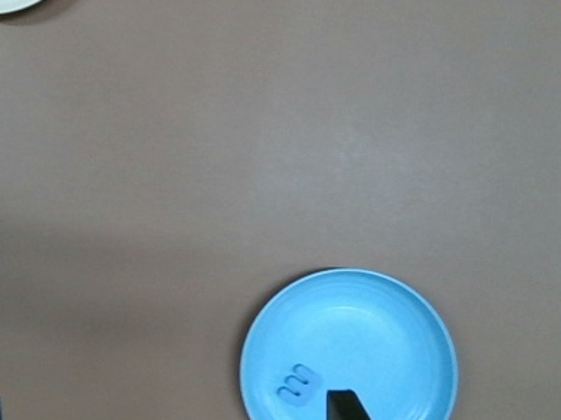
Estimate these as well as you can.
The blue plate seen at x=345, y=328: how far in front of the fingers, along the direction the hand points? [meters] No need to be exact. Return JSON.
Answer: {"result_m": 0.35}
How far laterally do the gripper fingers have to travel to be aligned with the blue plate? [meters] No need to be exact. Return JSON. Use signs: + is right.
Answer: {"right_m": 0.15}
